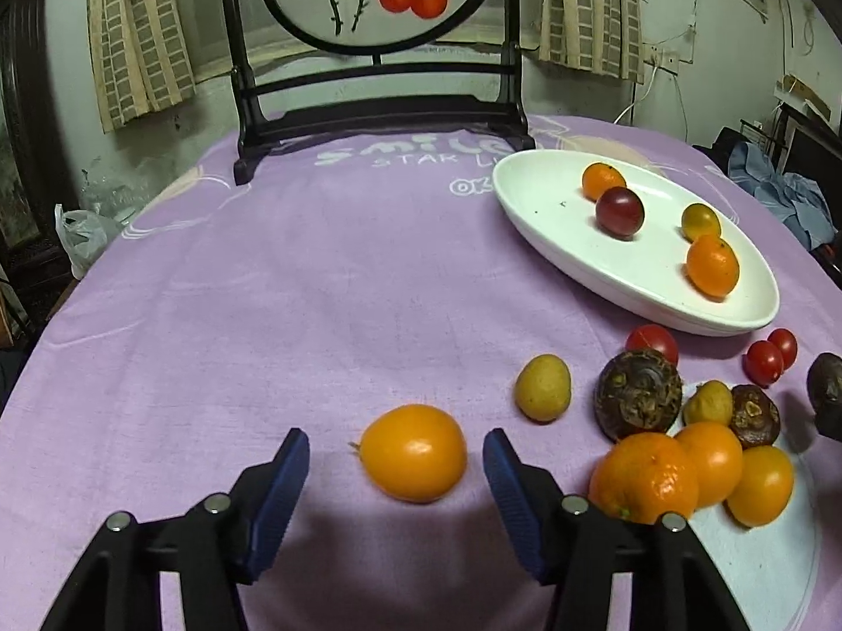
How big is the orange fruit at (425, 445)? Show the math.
Real span ≈ 3.6 cm
Edges: (376, 485), (455, 421)
Span in pixels = √((455 - 376)² + (485 - 421)²) = 102 px
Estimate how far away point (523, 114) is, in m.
0.35
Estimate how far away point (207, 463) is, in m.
0.14
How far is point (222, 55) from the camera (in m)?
0.73
